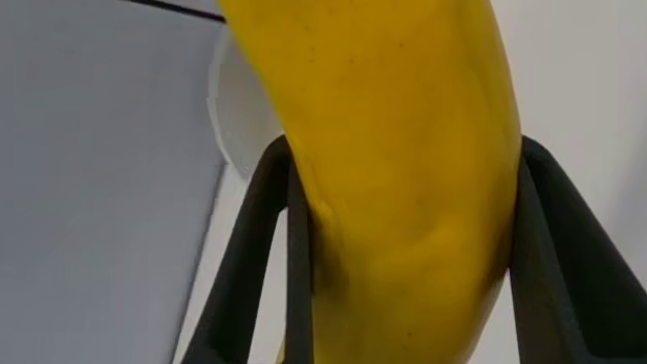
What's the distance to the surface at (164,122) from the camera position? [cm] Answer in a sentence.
In camera coordinates, the surface at (164,122) has a depth of 39.6 centimetres.
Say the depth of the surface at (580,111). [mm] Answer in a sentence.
Relative to the camera, the surface at (580,111) sits at a depth of 324 millimetres.
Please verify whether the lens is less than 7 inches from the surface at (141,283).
no
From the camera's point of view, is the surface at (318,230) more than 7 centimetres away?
yes
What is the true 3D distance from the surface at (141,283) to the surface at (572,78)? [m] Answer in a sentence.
Measured in 3D, the distance from the surface at (141,283) to the surface at (572,78) is 0.283 metres.
